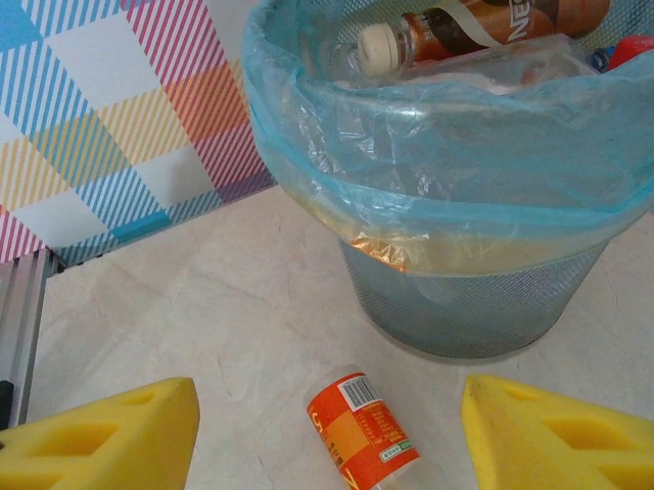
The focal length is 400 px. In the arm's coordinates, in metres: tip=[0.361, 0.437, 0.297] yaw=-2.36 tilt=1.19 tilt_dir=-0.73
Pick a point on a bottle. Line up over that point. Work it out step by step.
Bottle: at (455, 28)
Where the gripper would land: below the picture
Gap right in the picture: about 0.083 m
Gap up in the picture: about 0.239 m
Picture right, in the arm's axes = (cos(yaw), sin(yaw)) = (cos(-2.36), sin(-2.36)) = (-0.710, -0.704)
Picture up, in the arm's axes = (-sin(yaw), cos(yaw)) = (0.704, -0.710)
Move = gap right * picture right + gap up * picture up = 0.083 * (-0.710, -0.704) + 0.239 * (0.704, -0.710) = (0.109, -0.228) m
New position = tip + move = (0.361, 0.437) + (0.109, -0.228) = (0.470, 0.209) m
Distance to move = sqrt(0.109^2 + (-0.228)^2) = 0.253 m
Lined up already (within 0.02 m)? 0.253 >= 0.02, so no
